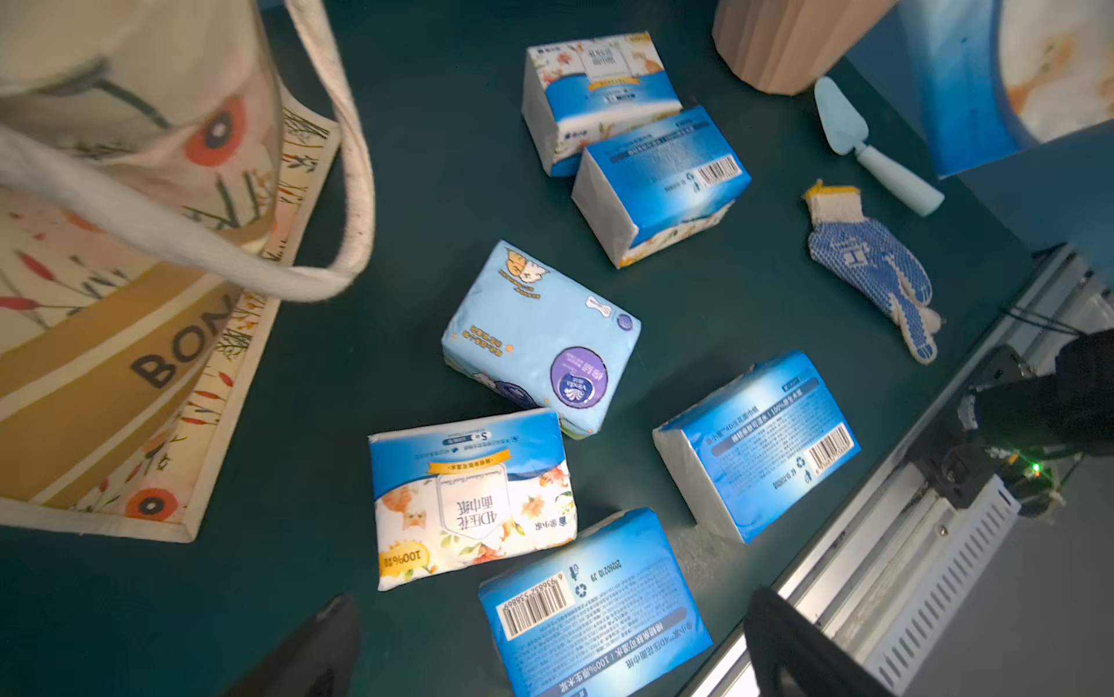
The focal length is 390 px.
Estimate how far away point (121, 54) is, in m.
0.10
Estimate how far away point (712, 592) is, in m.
0.33
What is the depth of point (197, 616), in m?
0.27
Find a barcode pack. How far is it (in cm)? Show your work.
Location: (595, 609)
Opposite edges: (502, 660), (683, 577)
Apparent size = sqrt((683 - 502)^2 + (660 - 577)^2) = 199 px
True size: about 12.5 cm
Depth = focal length * true size / apparent size = 390 * 12.5 / 199 = 24.5 cm
